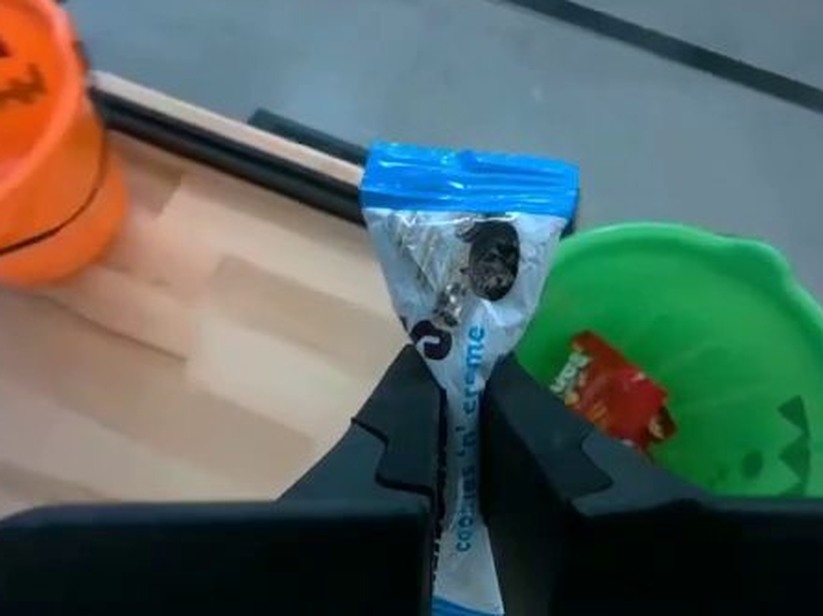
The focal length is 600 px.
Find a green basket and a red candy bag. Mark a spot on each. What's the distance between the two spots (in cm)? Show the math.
Green basket: pixel (689, 296), depth ≈ 29.6 cm
Red candy bag: pixel (604, 386), depth ≈ 32.4 cm
Gap across the image ≈ 6.0 cm
Depth gap = 32.4 - 29.6 = 2.8 cm
Distance = sqrt(gap across the image^2 + depth gap^2) = sqrt(6.0^2 + 2.8^2) = 6.6 cm
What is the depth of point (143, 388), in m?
0.373
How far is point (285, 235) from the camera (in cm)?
41.1
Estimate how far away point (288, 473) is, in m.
0.357
